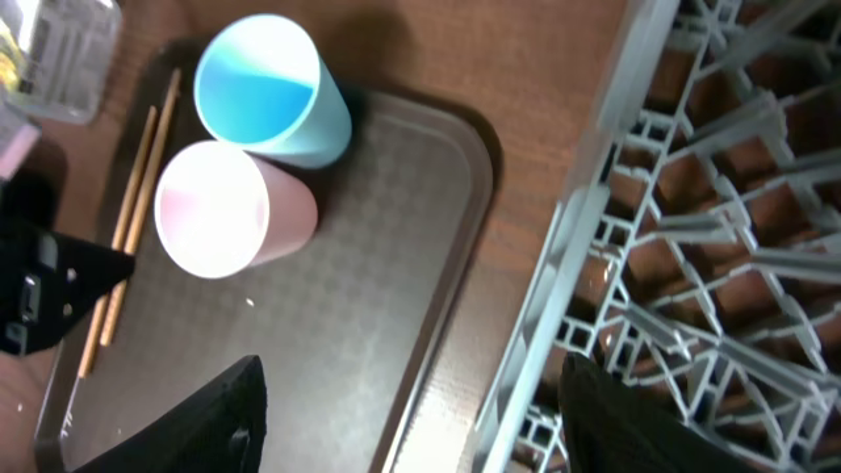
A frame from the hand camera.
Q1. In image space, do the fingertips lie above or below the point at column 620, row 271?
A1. below

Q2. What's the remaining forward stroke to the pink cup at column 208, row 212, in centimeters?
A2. 16.4 centimeters

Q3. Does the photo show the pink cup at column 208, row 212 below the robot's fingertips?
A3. no

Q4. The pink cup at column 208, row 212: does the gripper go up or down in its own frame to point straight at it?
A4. down

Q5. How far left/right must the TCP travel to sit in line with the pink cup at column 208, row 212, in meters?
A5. left: 0.126 meters

